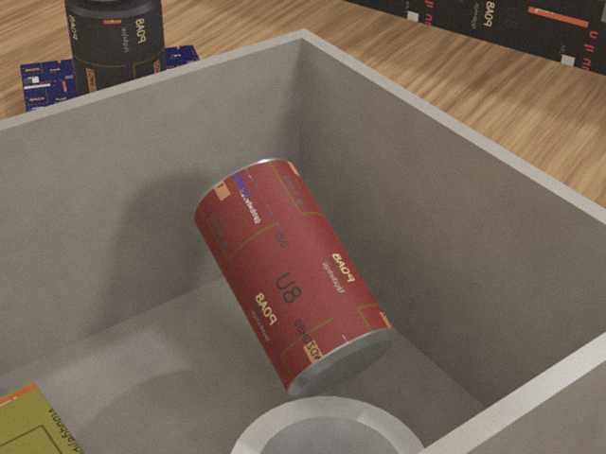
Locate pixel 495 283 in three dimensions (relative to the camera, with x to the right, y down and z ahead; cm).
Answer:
(10.6, 3.1, 48.7)

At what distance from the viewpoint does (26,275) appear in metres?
0.519

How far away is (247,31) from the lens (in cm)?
94.8

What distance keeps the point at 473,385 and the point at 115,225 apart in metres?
0.240

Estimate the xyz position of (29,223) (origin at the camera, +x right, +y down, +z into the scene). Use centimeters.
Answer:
(-15.5, -0.2, 50.1)

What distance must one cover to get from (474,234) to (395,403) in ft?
0.399

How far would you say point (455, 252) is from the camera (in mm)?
506

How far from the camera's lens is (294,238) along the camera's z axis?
46.5 cm

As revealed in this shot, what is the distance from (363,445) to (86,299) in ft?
0.662

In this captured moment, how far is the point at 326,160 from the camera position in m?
0.583

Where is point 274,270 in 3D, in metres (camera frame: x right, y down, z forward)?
(-0.015, 0.023, 0.459)

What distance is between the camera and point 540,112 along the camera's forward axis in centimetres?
82.7

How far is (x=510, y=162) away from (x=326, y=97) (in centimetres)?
15.0

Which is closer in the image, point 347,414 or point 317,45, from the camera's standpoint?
point 347,414

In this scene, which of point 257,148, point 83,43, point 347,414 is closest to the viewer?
point 347,414

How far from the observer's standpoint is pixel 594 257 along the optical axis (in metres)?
0.422

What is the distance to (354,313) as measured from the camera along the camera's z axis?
450 millimetres

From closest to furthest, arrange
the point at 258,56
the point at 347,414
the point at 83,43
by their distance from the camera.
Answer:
the point at 347,414
the point at 258,56
the point at 83,43

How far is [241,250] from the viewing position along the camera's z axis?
46.9 cm

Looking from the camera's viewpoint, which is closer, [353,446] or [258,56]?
[353,446]

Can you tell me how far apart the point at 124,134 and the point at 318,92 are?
12.9cm

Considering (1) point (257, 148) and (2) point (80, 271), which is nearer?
(2) point (80, 271)

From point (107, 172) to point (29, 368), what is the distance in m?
0.138
